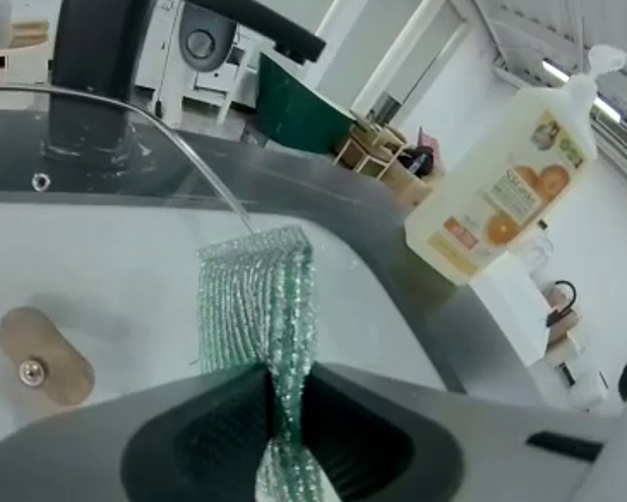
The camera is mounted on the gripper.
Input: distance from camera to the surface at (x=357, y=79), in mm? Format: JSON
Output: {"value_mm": 2884}
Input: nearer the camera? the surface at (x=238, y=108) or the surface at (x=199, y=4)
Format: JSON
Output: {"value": "surface at (x=199, y=4)"}
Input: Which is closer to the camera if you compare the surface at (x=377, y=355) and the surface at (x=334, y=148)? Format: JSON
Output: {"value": "surface at (x=377, y=355)"}
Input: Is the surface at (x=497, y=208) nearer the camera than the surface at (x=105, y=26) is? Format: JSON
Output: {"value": false}
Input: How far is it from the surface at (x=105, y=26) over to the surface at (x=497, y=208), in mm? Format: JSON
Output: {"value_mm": 336}
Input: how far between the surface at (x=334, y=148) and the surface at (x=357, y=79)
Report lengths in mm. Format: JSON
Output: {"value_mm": 1126}
